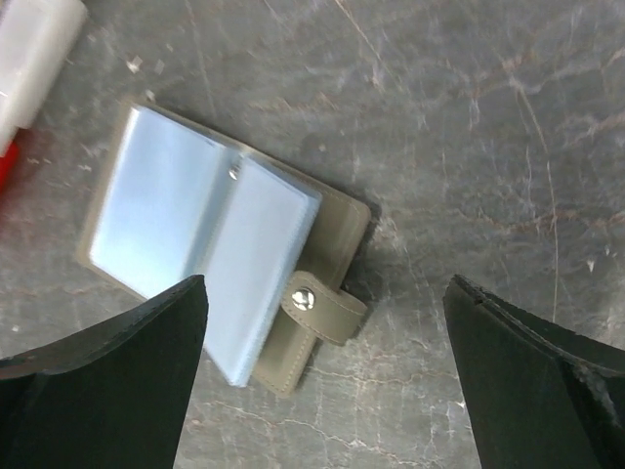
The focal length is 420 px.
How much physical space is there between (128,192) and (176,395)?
14.7 cm

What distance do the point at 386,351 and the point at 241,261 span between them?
78 millimetres

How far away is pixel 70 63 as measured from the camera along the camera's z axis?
291 millimetres

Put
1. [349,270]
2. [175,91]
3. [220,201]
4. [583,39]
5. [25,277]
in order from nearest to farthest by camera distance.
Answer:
1. [583,39]
2. [349,270]
3. [220,201]
4. [175,91]
5. [25,277]

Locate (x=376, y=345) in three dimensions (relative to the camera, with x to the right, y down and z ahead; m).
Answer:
(0.029, 0.050, 0.191)

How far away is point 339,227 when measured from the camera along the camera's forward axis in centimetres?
19.8

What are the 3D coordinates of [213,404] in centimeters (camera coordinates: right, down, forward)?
(-5.6, 9.5, 23.9)

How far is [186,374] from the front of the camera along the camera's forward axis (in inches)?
4.98

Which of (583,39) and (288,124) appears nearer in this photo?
(583,39)

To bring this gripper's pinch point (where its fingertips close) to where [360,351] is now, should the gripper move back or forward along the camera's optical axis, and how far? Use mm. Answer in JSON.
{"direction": "forward", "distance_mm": 45}

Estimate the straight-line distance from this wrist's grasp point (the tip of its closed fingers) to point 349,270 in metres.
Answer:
0.049

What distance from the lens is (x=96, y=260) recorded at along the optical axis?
0.245 m

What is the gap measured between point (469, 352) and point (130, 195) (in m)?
0.191

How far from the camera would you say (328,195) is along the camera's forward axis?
0.655ft

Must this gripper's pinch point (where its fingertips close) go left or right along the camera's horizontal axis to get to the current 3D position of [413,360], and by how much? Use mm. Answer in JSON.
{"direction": "right", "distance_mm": 40}

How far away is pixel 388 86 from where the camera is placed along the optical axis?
184 millimetres

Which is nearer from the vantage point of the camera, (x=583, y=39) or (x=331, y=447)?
(x=583, y=39)

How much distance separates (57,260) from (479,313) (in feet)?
0.978

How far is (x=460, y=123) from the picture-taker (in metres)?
0.170

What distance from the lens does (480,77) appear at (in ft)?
0.544

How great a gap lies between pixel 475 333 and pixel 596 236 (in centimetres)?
7.1

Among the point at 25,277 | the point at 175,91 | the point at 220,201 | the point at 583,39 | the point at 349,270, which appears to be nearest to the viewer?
the point at 583,39

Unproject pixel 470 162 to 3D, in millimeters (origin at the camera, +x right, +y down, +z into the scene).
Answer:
(64, -29, 169)

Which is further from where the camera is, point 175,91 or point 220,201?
point 175,91

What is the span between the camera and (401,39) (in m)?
0.181

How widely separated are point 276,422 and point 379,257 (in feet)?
0.341

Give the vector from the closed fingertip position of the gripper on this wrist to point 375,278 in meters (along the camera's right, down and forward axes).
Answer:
(0.024, 0.003, 0.041)
